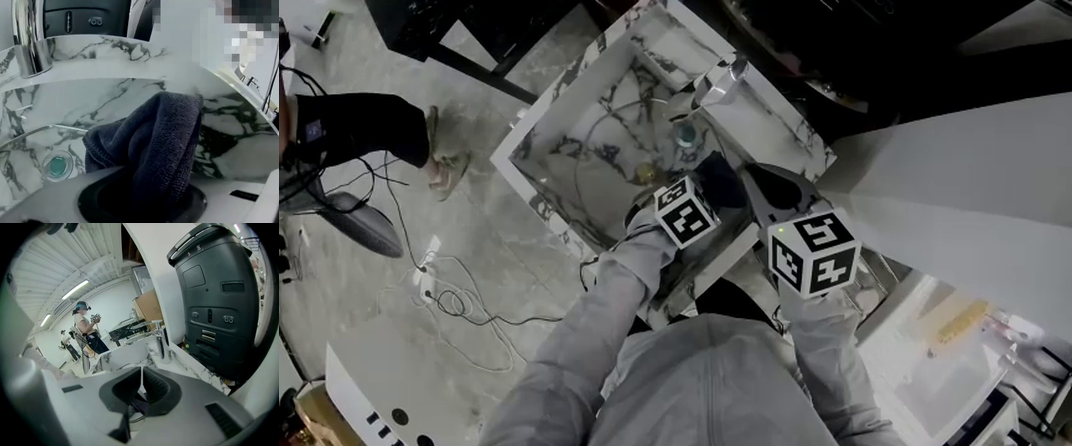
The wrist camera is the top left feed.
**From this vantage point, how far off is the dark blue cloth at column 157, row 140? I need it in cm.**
6.9 centimeters

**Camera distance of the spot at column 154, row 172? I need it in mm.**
63 millimeters

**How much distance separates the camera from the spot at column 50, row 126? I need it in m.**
0.118 meters

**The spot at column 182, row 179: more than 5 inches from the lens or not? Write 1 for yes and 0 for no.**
0

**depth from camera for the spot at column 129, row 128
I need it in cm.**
9.0 centimeters

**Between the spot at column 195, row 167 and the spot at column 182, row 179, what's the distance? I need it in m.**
0.073 meters

